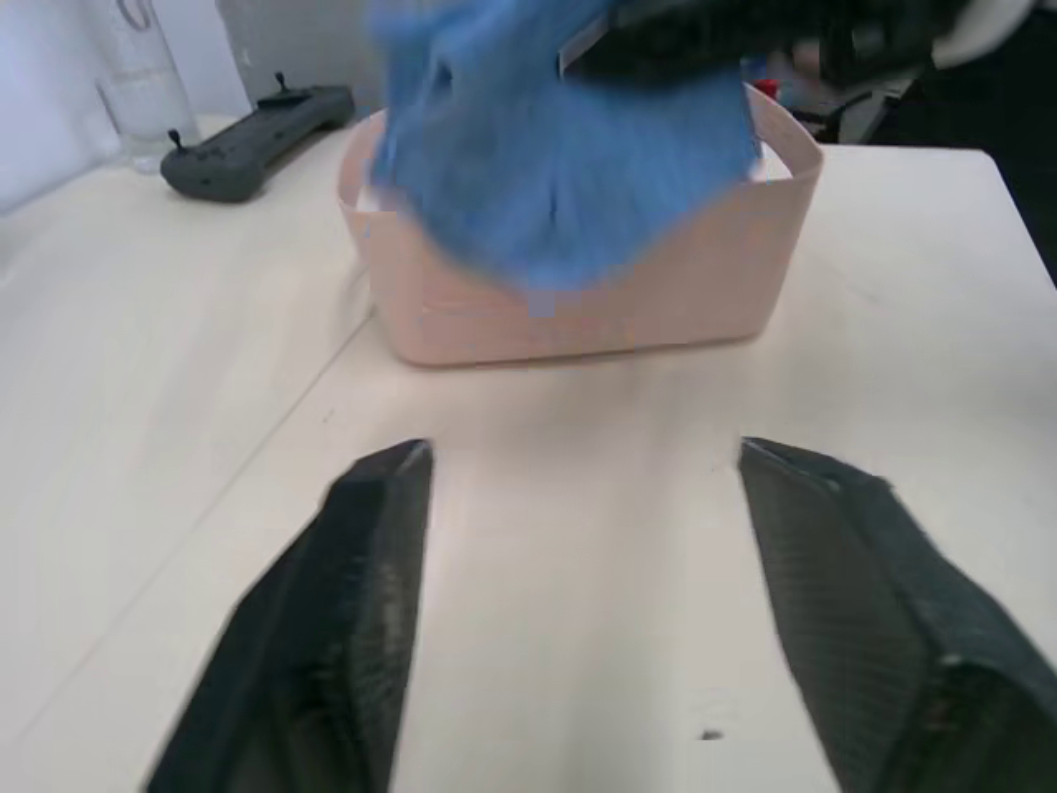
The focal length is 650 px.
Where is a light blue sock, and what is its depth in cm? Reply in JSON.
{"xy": [540, 177], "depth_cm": 21.8}
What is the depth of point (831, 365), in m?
0.34
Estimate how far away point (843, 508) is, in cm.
7.0
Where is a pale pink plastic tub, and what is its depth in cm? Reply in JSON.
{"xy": [456, 306], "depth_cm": 31.6}
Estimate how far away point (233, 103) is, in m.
0.77
